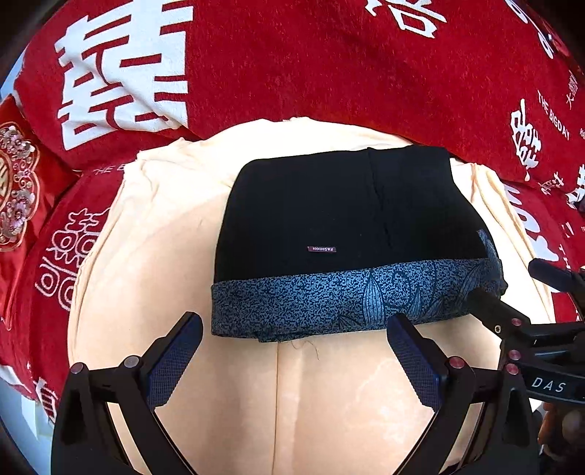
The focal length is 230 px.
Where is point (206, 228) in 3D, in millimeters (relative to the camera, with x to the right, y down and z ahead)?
(-105, -25, 255)

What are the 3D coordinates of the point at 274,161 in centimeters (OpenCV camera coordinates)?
(-2.4, -10.4, 25.2)

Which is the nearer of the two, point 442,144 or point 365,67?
point 365,67

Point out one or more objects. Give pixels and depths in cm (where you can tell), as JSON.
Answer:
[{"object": "cream cloth", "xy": [175, 255], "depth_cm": 23.3}, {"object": "blue patterned band", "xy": [329, 299]}, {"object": "red embroidered cushion", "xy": [14, 190]}, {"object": "red blanket", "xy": [329, 65], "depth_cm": 26.0}, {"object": "black pants", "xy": [329, 208], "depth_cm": 19.4}]

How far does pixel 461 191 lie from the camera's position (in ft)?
0.967

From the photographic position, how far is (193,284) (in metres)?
0.217

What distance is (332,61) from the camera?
0.253m

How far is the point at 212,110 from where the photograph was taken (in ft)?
0.990

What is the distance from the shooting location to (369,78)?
264mm

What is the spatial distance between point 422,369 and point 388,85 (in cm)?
37.7

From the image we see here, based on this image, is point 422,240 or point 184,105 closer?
point 422,240

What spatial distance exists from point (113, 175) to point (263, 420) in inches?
18.42

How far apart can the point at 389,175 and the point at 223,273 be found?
176 millimetres

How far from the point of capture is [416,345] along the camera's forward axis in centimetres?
7.7

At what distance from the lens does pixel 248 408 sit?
165mm

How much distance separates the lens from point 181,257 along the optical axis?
233 millimetres

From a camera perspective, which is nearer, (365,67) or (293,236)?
(293,236)

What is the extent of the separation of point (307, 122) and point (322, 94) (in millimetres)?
56
